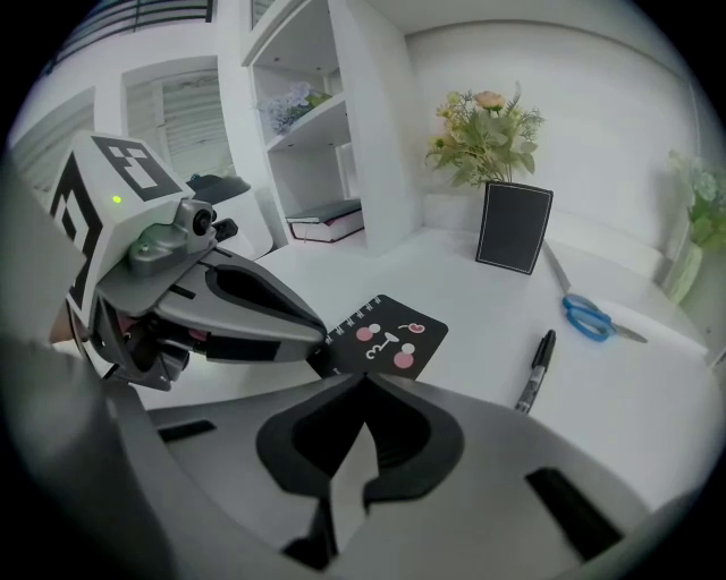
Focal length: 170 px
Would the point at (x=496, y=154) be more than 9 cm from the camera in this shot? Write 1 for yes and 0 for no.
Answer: 1
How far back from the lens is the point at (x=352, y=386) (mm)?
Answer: Its depth is about 88 mm.
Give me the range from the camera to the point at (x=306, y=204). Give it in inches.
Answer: 17.0 in.
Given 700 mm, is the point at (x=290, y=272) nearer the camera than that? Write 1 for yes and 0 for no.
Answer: 1
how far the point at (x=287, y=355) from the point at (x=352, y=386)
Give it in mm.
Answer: approx 46 mm
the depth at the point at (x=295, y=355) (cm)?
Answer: Estimated at 10.5 cm.
